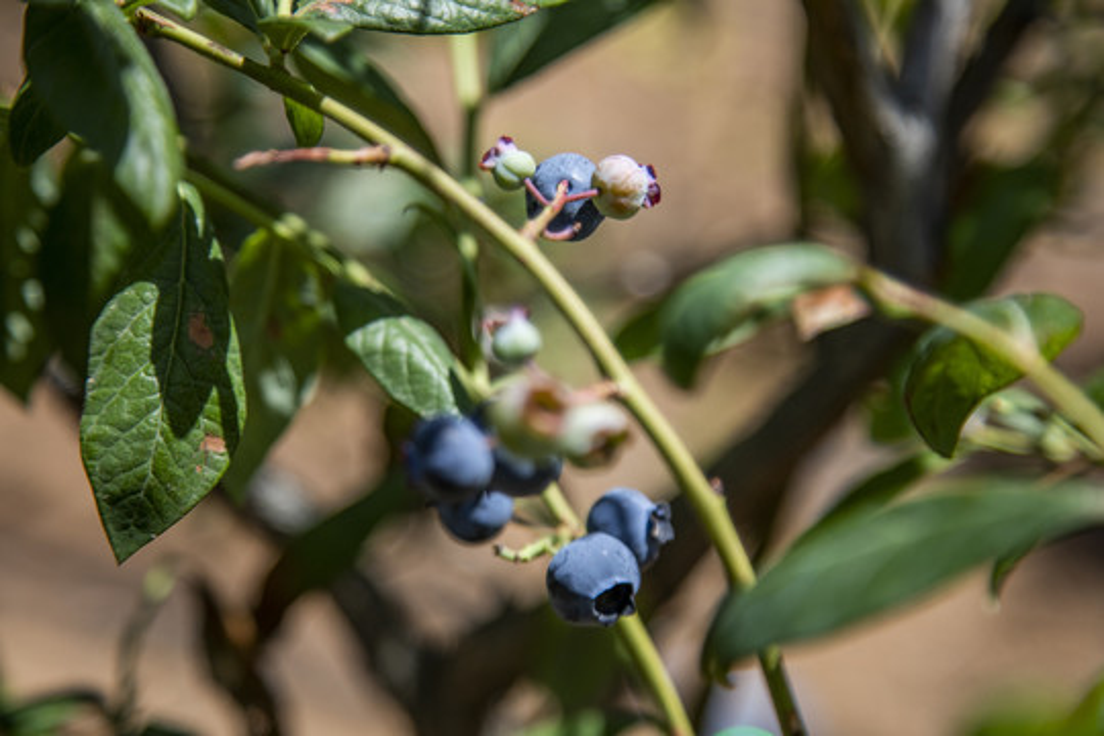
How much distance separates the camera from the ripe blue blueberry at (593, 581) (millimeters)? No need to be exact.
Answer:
282 mm
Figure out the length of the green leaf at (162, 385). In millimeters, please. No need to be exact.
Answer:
55 mm
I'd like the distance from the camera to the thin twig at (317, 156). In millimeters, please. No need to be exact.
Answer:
267 mm
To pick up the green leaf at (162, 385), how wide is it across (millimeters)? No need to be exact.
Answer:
24 mm
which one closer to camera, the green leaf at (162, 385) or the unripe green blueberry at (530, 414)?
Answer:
the unripe green blueberry
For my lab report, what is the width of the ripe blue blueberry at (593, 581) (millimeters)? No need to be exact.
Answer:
14 mm
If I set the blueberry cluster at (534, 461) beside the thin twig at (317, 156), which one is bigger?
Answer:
the blueberry cluster
